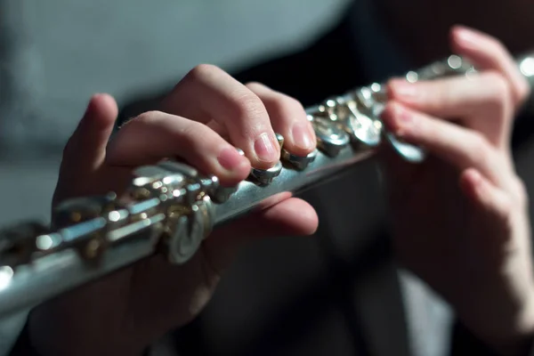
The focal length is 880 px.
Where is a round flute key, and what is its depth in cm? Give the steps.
Pixel: (185, 237)
Opposite edges: (173, 263), (198, 207)
Span in pixels = sqrt((198 - 173)^2 + (263 - 207)^2) = 61 px
Real span ≈ 1.6 cm
Depth = focal length * real span / span in pixels = 880 * 1.6 / 61 = 23.1 cm
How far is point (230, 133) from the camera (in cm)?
25.5
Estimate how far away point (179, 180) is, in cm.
23.0
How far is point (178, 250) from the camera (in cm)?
23.0
